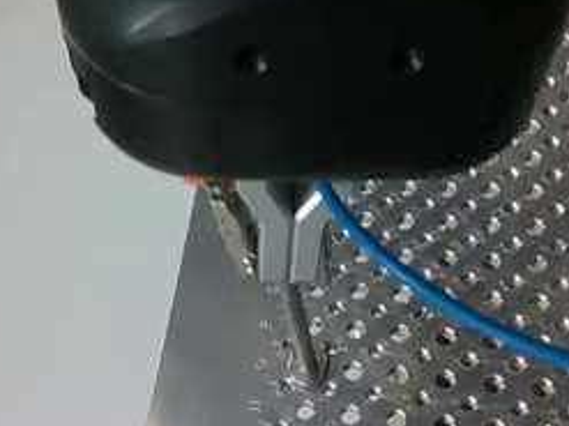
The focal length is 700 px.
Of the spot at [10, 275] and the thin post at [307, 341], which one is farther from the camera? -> spot at [10, 275]
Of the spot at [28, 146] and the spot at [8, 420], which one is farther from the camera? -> spot at [28, 146]
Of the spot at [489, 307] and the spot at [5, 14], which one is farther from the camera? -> spot at [5, 14]
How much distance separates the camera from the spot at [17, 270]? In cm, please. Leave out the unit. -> 36.9
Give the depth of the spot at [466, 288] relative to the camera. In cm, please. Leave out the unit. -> 33.4
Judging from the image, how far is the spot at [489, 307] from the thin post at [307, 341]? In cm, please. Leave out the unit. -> 9.8
